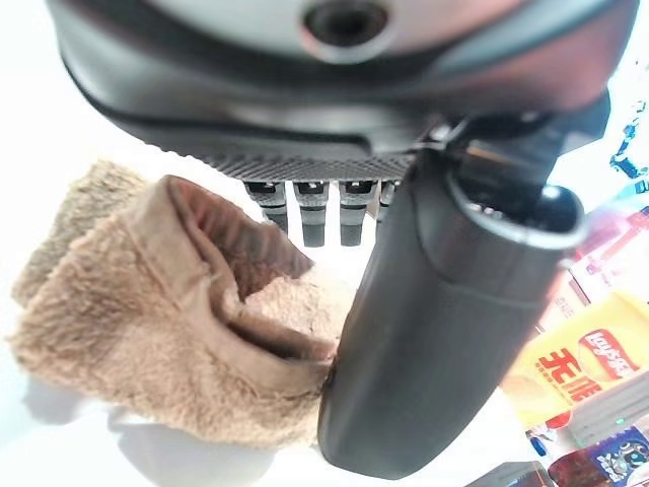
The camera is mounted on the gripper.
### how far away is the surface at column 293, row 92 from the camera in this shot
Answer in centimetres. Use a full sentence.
Seen from the camera, the surface at column 293, row 92 lies at a depth of 5.0 cm.

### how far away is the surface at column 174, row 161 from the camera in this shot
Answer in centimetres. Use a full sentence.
Seen from the camera, the surface at column 174, row 161 lies at a depth of 21.1 cm.

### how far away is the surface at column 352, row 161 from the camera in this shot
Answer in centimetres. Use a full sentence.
Seen from the camera, the surface at column 352, row 161 lies at a depth of 7.0 cm.

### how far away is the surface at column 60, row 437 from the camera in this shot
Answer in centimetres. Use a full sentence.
Seen from the camera, the surface at column 60, row 437 lies at a depth of 10.8 cm.

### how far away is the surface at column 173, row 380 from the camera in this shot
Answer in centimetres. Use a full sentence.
Seen from the camera, the surface at column 173, row 380 lies at a depth of 9.8 cm.

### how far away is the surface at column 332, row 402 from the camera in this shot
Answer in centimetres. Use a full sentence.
Seen from the camera, the surface at column 332, row 402 lies at a depth of 8.2 cm.

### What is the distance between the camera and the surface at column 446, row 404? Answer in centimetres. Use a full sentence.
Relative to the camera, the surface at column 446, row 404 sits at a depth of 6.8 cm.

